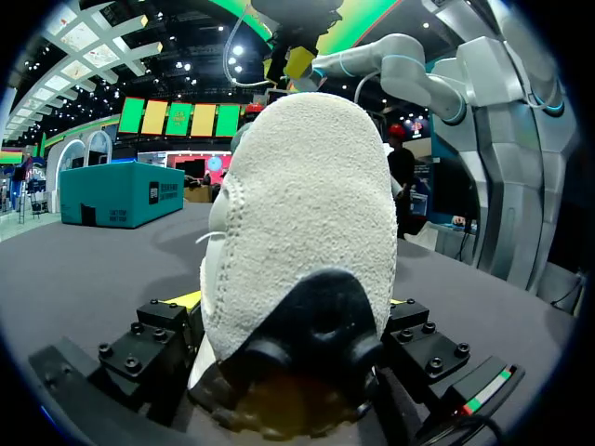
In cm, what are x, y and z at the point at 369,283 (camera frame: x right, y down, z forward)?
(2.3, 1.8, 5.3)

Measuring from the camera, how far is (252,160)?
2.40 inches

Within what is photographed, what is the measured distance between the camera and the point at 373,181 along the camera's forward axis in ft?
0.201

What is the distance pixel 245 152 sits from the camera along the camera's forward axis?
62 mm

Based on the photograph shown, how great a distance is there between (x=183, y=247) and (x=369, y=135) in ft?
0.934

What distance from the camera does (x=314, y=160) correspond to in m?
0.060

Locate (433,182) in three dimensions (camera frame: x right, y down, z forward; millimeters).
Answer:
(925, -259, 1012)

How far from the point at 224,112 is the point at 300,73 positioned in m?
5.094

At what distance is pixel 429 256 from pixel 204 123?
5.337m

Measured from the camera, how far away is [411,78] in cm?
31.7

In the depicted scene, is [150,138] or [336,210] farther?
[150,138]

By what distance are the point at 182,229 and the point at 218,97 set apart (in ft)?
17.845

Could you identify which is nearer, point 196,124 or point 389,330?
point 389,330

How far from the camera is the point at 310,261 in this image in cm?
5.3

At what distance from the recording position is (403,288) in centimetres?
18.3

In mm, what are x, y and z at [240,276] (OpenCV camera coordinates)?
(-14, 15, 53)

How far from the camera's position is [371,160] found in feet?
0.207

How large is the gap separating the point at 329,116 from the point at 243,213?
0.151 feet

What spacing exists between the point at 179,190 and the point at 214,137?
178.14 inches

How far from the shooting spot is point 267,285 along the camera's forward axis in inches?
2.04

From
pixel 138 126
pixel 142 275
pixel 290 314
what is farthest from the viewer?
pixel 138 126

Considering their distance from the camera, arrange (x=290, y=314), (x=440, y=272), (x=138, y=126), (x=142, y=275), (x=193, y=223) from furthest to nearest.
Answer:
1. (x=138, y=126)
2. (x=193, y=223)
3. (x=440, y=272)
4. (x=142, y=275)
5. (x=290, y=314)
